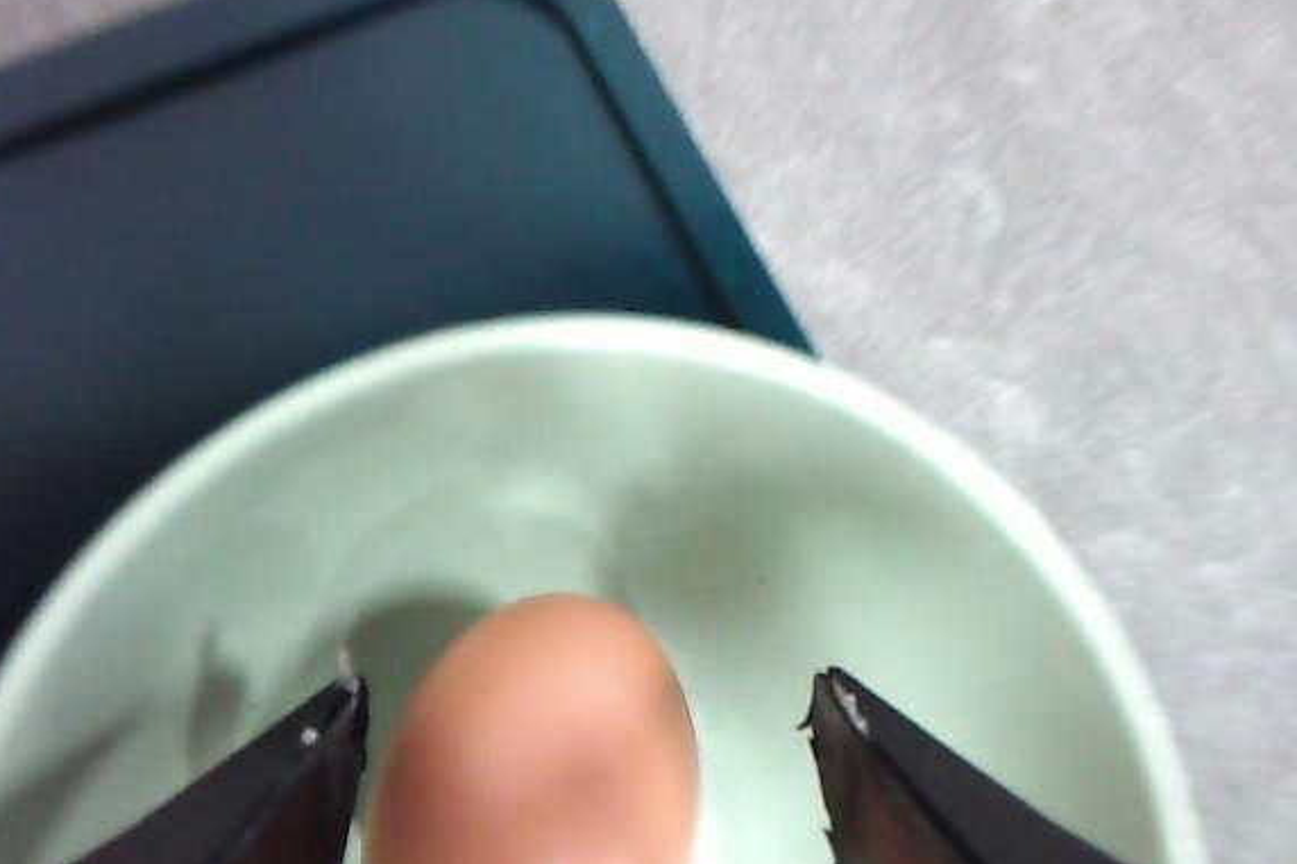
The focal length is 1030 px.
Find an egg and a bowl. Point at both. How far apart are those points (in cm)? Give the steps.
Egg: pixel (533, 799), depth ≈ 11.5 cm
Bowl: pixel (694, 475), depth ≈ 14.4 cm
Difference across the image ≈ 4.1 cm
Depth difference = 14.4 − 11.5 = 2.9 cm
Total distance = √(difference across the image² + depth difference²) = √(4.1² + 2.9²) = 5.0 cm
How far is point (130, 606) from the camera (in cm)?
11.6
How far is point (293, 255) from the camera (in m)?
0.17
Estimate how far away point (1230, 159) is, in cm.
21.5
